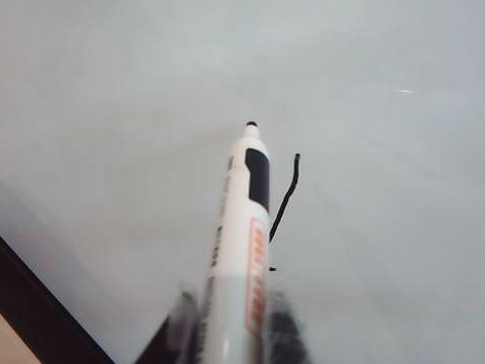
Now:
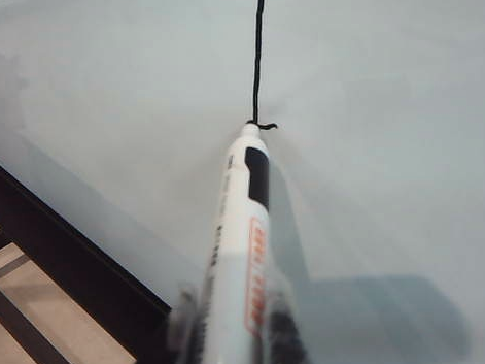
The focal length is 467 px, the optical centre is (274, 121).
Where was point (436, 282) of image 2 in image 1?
out of view
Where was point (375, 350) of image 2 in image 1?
out of view
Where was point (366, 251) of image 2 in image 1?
out of view
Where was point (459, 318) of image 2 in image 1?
out of view
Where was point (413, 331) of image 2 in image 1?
out of view
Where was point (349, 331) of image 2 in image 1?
out of view
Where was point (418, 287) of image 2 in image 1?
out of view
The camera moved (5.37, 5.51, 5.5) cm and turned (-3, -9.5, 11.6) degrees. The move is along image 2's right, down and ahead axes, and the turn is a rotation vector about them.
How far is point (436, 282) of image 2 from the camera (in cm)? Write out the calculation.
Match in image 1: out of view, so can't triangulate
Depth by eye ≈ 16.2 cm
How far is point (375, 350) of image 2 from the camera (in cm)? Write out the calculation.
Match in image 1: out of view, so can't triangulate
Depth by eye ≈ 19.7 cm
